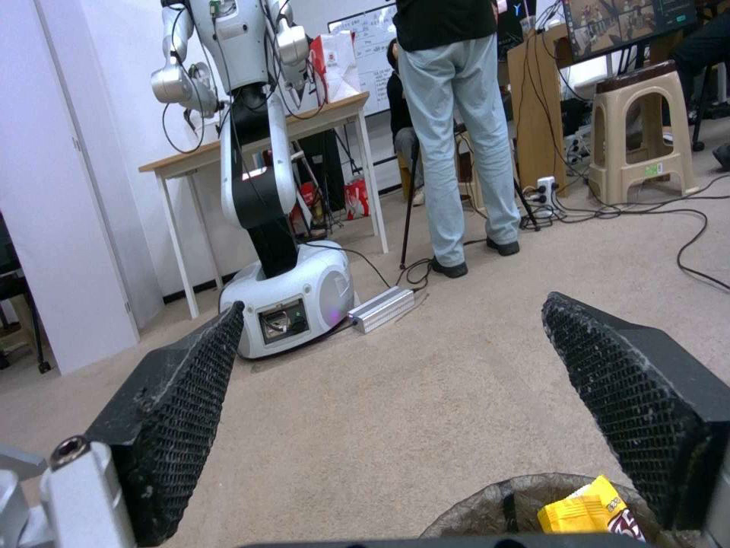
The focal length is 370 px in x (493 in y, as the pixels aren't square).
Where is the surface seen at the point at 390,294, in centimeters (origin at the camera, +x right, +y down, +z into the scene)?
(10.3, 5.6, 141.9)

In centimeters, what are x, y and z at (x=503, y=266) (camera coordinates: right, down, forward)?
(55.2, -2.8, 146.7)

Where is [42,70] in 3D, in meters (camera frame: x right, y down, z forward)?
(-1.522, -0.729, 1.750)

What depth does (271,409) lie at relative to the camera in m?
1.054

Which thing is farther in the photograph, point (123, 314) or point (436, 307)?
point (123, 314)

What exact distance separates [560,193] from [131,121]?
2.548 m

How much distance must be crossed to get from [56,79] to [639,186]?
279.2 centimetres

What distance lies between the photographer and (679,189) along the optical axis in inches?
60.91

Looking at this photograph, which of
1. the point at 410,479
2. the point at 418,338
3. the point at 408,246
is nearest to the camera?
the point at 410,479

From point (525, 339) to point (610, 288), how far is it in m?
0.321

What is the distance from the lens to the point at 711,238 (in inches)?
45.02

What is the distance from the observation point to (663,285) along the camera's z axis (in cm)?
101.1

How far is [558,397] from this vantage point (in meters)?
0.788

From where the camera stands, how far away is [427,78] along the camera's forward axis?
54.10 inches

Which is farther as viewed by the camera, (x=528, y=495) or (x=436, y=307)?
(x=436, y=307)

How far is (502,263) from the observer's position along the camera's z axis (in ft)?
4.862

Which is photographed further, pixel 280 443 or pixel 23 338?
pixel 23 338

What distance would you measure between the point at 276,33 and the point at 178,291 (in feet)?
5.374

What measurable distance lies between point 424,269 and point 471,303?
43.3 centimetres

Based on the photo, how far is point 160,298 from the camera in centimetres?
245.3

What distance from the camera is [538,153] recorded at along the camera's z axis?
214.4cm

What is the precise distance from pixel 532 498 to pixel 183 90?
1.467 meters

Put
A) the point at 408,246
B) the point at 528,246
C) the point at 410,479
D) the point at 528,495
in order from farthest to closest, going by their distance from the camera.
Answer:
the point at 408,246
the point at 528,246
the point at 410,479
the point at 528,495
